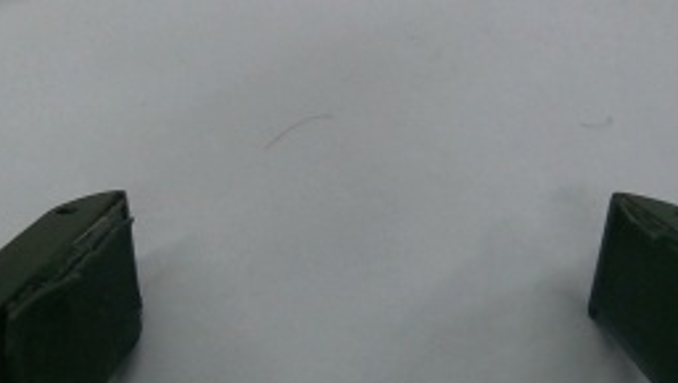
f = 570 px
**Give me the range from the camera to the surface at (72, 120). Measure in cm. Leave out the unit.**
12.0

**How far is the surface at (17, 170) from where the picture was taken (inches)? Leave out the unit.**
4.5

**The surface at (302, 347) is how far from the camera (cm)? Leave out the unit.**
9.8

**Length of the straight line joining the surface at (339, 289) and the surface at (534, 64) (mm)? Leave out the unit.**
69

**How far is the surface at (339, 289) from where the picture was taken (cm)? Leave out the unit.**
10.3

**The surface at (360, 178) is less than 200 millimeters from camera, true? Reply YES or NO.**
YES

